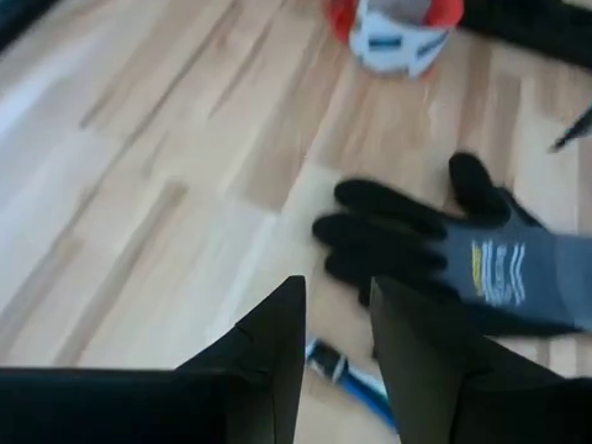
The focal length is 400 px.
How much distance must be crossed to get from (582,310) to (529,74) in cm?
24.2

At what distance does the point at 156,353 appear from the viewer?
237 millimetres

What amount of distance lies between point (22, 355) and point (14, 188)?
0.393 feet

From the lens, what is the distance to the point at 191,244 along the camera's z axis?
10.71 inches

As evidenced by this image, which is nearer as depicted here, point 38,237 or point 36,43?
point 38,237

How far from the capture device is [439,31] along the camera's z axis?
32.7 cm

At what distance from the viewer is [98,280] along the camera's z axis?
254mm

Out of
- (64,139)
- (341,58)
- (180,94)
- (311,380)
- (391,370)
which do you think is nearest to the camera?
(391,370)

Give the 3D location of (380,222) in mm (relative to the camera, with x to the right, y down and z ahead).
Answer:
(58, 1, 277)

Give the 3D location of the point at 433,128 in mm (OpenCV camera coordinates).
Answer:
(118, -80, 345)

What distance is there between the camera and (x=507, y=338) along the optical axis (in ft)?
0.851

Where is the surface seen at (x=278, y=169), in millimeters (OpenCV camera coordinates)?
(-14, -40, 308)

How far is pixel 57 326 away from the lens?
23.8cm

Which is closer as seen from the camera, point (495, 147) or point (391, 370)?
point (391, 370)

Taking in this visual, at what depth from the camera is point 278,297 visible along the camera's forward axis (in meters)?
0.088

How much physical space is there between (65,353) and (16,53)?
0.265 metres

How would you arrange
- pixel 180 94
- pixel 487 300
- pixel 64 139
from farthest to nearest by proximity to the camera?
pixel 180 94, pixel 64 139, pixel 487 300

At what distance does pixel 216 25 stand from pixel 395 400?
0.382 meters

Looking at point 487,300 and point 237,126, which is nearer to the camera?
point 487,300

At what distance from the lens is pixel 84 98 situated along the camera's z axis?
1.056 ft

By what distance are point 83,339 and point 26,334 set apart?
0.110 feet

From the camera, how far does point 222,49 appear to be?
0.364 m

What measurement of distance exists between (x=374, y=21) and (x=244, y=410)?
1.165ft
